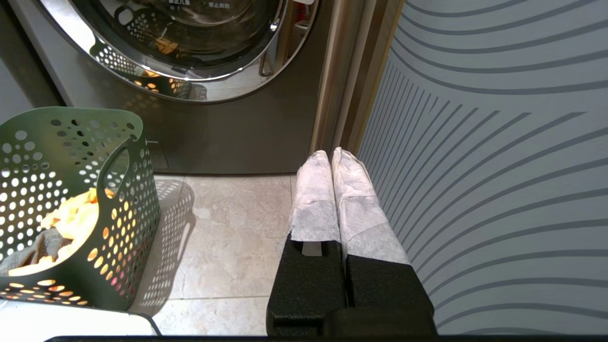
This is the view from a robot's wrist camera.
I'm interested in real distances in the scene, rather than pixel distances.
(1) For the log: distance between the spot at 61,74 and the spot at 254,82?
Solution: 433 millimetres
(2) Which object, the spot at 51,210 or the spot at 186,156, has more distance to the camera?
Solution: The spot at 186,156
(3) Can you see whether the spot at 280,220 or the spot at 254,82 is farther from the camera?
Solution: The spot at 280,220
